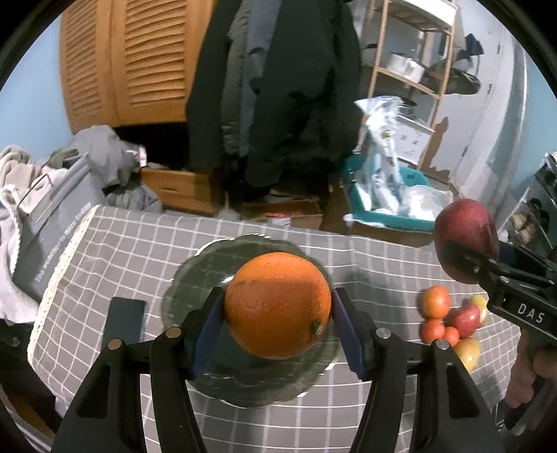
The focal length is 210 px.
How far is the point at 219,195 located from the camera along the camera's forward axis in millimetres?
860

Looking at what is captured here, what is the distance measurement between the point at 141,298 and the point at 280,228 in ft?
0.92

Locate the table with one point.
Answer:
(243, 425)

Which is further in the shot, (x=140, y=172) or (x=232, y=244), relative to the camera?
(x=140, y=172)

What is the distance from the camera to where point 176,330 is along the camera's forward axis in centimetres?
7.3

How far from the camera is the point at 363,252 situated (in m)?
0.37

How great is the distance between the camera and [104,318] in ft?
0.81

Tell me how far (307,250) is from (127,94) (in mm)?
774

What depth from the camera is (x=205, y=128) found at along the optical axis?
503mm

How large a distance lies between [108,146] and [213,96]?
40.2 centimetres

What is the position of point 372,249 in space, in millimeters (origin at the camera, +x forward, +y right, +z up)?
(381, 183, -28)

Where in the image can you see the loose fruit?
(466,320)

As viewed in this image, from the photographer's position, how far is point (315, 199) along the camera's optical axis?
859 millimetres

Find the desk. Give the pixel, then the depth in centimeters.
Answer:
[104,251], 31.9 centimeters

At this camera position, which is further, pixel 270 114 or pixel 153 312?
pixel 270 114

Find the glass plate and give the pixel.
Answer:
(195, 275)

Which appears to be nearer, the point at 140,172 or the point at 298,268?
the point at 298,268

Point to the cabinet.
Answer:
(122, 59)

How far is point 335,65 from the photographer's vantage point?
399mm

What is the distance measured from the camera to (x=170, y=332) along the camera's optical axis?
72mm

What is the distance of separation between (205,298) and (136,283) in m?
0.14

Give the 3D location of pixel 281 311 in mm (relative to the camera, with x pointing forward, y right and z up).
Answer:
(91, 2, -34)
